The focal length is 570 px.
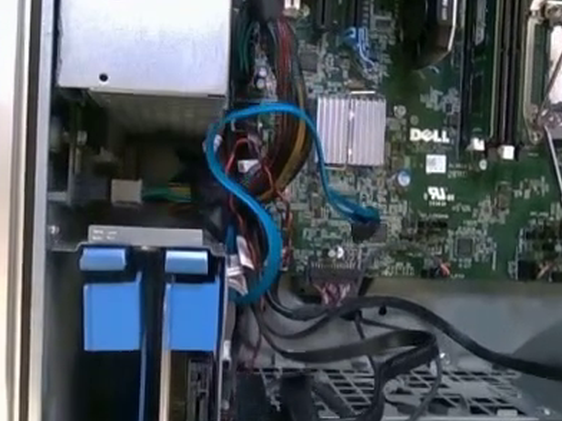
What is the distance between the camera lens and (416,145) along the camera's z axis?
378 millimetres

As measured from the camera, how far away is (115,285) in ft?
0.694

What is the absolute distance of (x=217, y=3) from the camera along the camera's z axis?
20.9 cm

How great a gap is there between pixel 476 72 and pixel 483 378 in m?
0.193

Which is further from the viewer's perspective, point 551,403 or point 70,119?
point 551,403

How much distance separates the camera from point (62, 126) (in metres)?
0.217

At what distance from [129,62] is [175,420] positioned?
0.457 ft

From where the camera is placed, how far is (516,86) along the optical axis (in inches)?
14.99

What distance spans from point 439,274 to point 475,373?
0.230 ft

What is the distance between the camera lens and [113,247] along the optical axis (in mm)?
212

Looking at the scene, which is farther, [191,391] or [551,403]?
[551,403]

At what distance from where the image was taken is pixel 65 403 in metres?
0.253

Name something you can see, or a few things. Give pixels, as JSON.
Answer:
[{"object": "thin blue cable", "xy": [271, 108]}]

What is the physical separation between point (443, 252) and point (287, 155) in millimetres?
144

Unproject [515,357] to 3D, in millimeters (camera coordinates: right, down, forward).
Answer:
(137, 87, 345)

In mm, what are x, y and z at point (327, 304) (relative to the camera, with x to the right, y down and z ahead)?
(28, 59, 359)

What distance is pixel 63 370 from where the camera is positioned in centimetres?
24.6

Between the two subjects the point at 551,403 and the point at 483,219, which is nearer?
the point at 551,403
